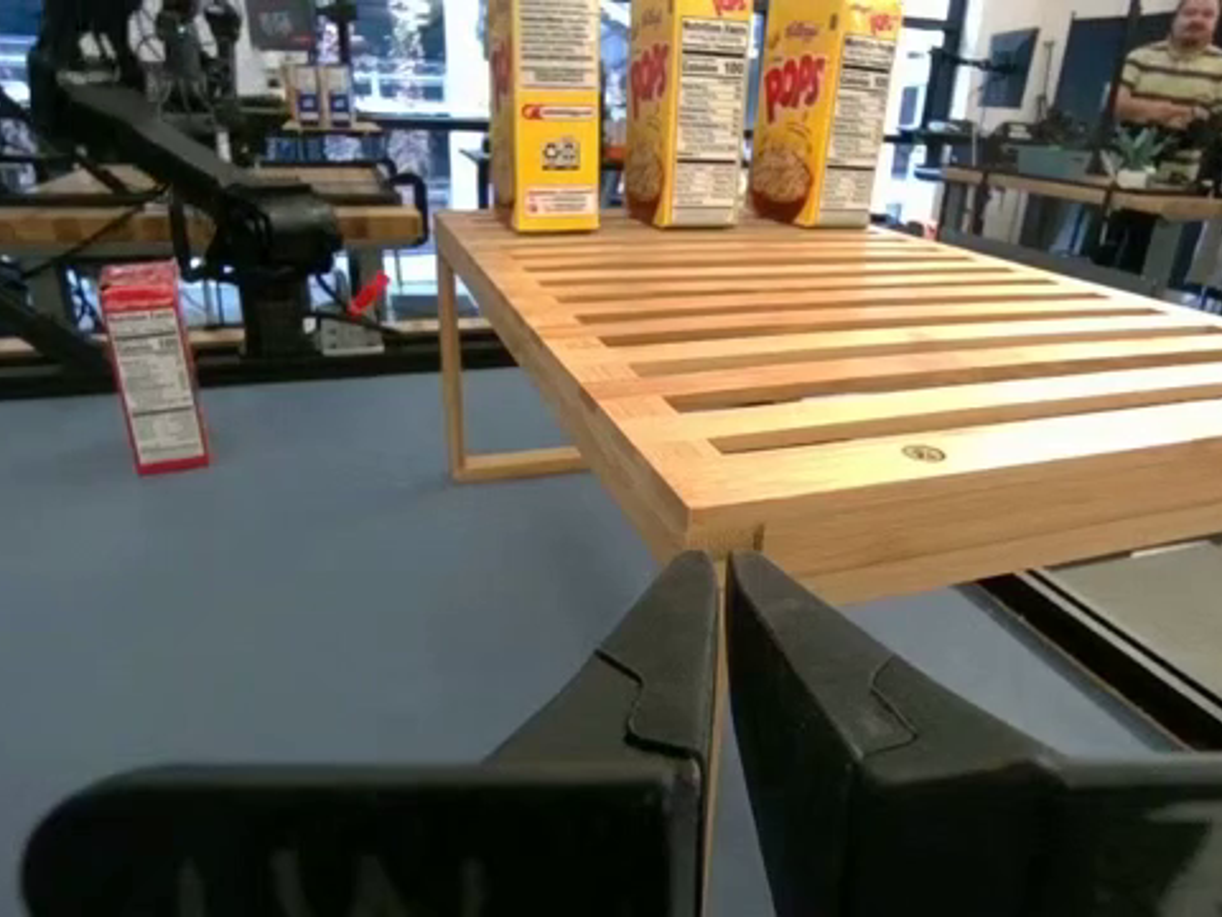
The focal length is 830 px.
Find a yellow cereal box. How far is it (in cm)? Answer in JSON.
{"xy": [828, 36], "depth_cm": 42.5}
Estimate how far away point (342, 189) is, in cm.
165.8
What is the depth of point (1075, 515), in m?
0.166
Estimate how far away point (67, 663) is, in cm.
36.0
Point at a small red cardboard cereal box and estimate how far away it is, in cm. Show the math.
Pixel: (148, 352)
Endpoints: (135, 267), (172, 470)
Apparent span = sqrt((172 - 135)**2 + (470 - 267)**2) = 206 px
True span ~ 13.2 cm
Depth = focal length * true span / apparent span = 830 * 13.2 / 206 = 53.2 cm
